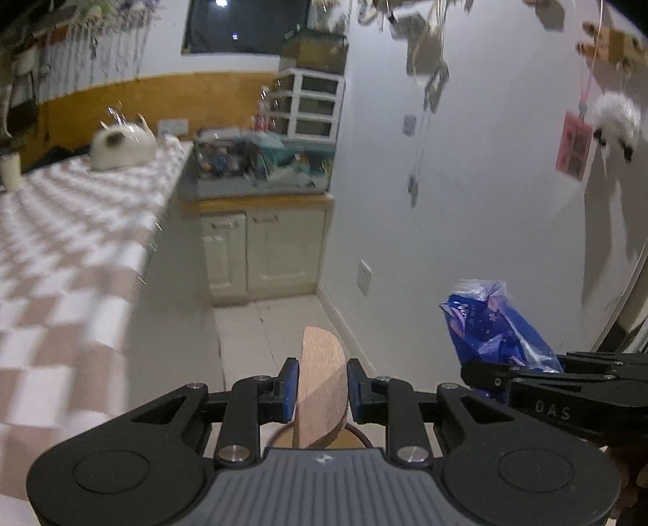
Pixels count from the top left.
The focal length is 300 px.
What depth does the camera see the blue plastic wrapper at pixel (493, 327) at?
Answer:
18.0 cm.
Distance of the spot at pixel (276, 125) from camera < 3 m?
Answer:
Yes.
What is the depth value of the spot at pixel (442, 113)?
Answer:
59.5 cm.
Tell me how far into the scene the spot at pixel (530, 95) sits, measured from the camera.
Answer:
36.5 cm.
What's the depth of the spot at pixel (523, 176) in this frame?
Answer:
43.7 cm.
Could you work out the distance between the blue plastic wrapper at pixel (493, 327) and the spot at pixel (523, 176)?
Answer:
43.4 cm.
